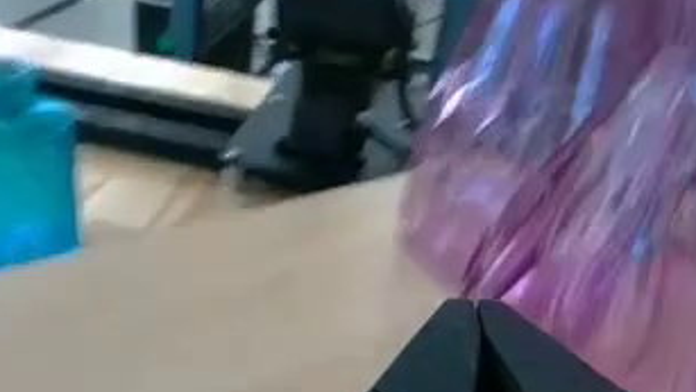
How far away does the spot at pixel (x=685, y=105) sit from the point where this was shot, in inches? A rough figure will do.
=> About 6 in from the camera.
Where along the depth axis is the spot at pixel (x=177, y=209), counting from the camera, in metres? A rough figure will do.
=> About 0.48 m from the camera.
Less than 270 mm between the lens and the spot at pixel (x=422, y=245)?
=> Yes
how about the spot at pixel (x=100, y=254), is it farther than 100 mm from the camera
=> Yes
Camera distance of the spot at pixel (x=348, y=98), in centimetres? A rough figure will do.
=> Looks like 50 cm.
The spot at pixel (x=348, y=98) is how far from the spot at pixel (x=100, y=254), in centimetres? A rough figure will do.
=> About 33 cm apart.
